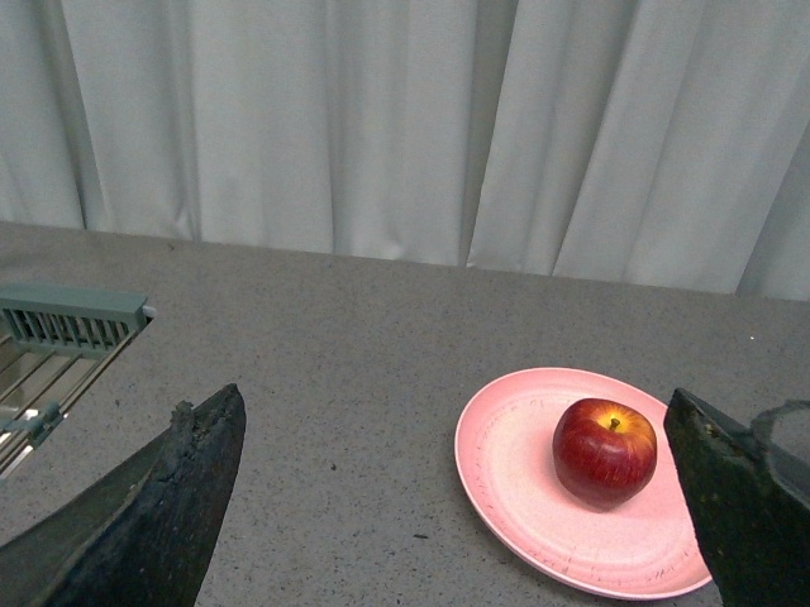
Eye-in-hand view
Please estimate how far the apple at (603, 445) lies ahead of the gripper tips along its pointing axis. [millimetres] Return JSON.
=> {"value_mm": 196}
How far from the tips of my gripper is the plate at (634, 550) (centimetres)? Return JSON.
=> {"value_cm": 36.2}
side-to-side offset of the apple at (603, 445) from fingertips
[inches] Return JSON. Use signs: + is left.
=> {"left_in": -5.4}
